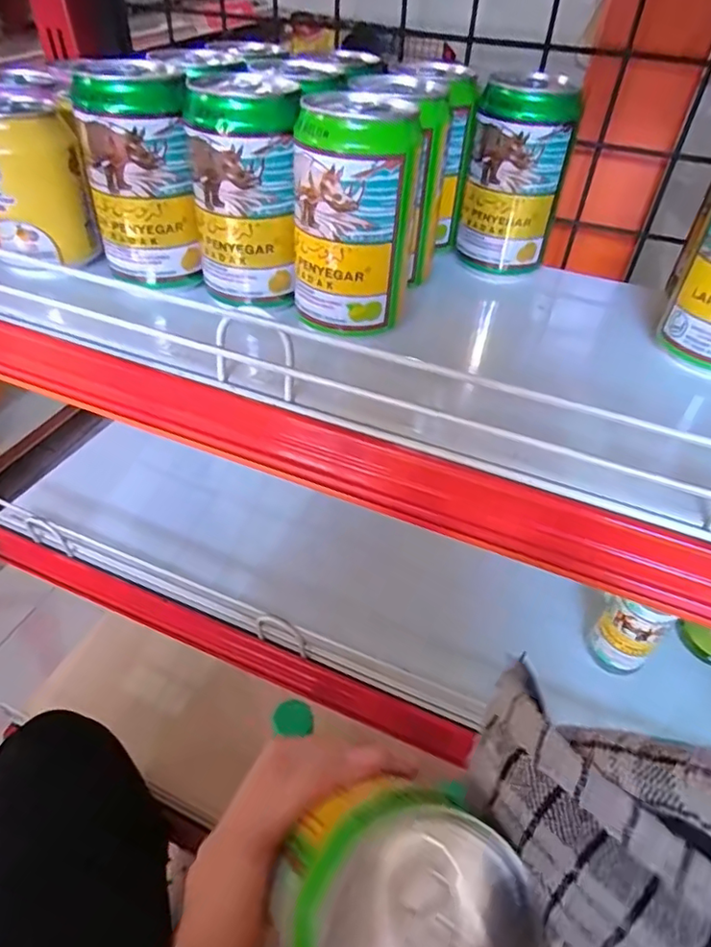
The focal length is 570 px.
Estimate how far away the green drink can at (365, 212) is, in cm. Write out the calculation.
Edges: (354, 90), (354, 334)
Actual size ≈ 13.2 cm
Size in the image = 334 - 90 = 244 px
Depth = focal length · actual size / size in the image = 570 · 13.2 / 244 = 30.8 cm
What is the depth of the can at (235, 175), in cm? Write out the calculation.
Edges: (244, 73), (235, 305)
Actual size ≈ 13.3 cm
Size in the image = √((244 - 235)² + (305 - 73)²) = 232 px
Depth = focal length · actual size / size in the image = 570 · 13.3 / 232 = 32.7 cm
